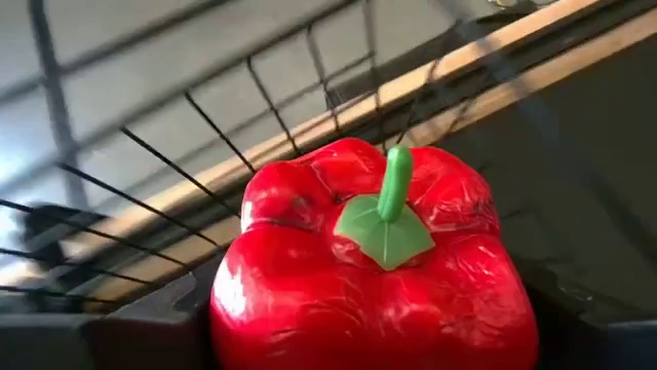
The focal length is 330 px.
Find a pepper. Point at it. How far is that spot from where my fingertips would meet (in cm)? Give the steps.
Where the fingertips would meet: pixel (362, 246), depth: about 11.0 cm
Pepper: pixel (368, 281), depth: about 6.9 cm
Ahead = object depth - fingertip depth = 6.9 - 11.0 = -4.1 cm
Right of the fingertips: about -0.2 cm
Down from the fingertips: about 0.0 cm
Total distance = sqrt(ahead^2 + right^2 + down^2) = sqrt((-4.1)^2 + (-0.2)^2 + 0.0^2) = 4.1 cm
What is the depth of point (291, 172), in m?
0.083
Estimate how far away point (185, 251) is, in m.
0.250
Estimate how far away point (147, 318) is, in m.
0.059
